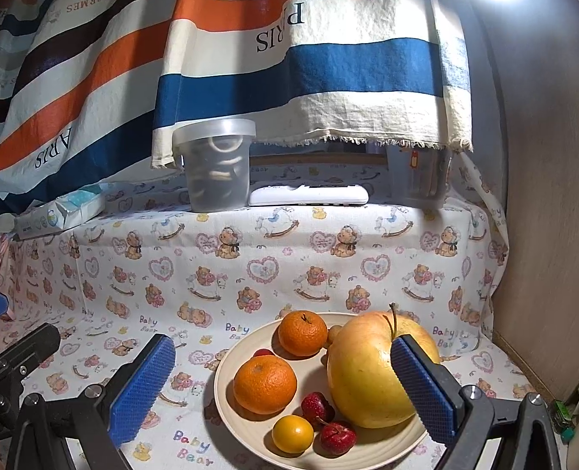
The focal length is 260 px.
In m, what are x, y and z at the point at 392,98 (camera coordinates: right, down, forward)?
(0.101, -0.137, 0.217)

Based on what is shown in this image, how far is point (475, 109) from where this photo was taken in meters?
0.290

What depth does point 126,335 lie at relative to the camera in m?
0.281

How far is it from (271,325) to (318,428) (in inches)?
5.26

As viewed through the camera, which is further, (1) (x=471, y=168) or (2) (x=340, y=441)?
(1) (x=471, y=168)

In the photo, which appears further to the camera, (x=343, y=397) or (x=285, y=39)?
(x=285, y=39)

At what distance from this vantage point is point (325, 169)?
42.4 centimetres

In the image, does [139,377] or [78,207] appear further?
[78,207]

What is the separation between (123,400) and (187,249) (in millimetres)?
254

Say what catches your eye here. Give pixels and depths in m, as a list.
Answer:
- stem (394, 316): 0.173 m
- small yellow plum-like fruit (293, 433): 0.134 m
- shallow cream-coloured round bowl (368, 458): 0.122 m

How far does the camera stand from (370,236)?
28.3 cm

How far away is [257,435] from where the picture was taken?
0.492 feet

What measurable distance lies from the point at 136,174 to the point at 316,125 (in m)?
0.278

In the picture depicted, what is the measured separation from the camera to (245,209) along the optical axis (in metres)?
0.299

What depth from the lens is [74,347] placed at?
0.238 meters

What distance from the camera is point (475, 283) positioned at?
276 millimetres

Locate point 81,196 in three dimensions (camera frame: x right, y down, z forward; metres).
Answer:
(-0.348, -0.076, 0.332)

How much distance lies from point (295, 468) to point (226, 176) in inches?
11.30
